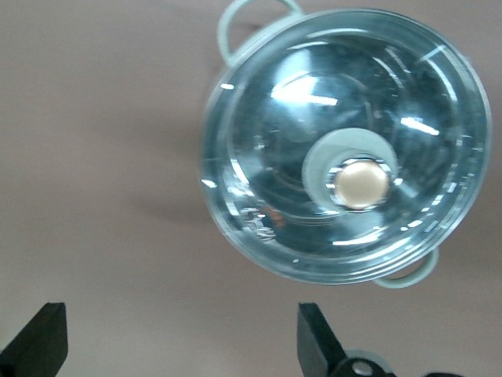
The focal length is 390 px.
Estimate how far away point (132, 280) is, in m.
0.527
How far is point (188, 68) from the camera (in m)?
0.444
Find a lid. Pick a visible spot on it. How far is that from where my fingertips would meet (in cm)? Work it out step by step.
Where the fingertips would meet: pixel (182, 311), depth ≈ 16.4 cm
Lid: pixel (347, 135), depth ≈ 29.7 cm
Forward = object depth - fingertip depth = 29.7 - 16.4 = 13.3 cm
Right of the fingertips ≈ 11.7 cm
Down from the fingertips ≈ -8.3 cm
Distance = √(forward² + right² + down²) = √(13.3² + 11.7² + (-8.3)²) = 19.6 cm
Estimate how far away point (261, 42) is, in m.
0.317
